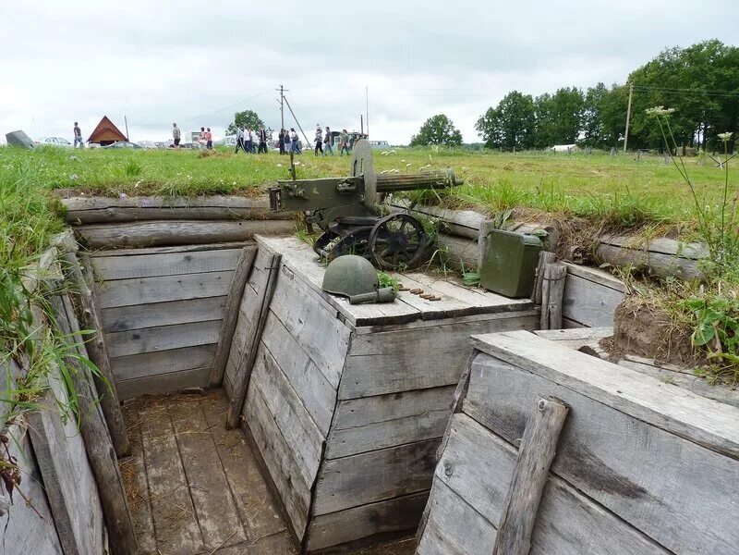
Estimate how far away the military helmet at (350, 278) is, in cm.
320.7
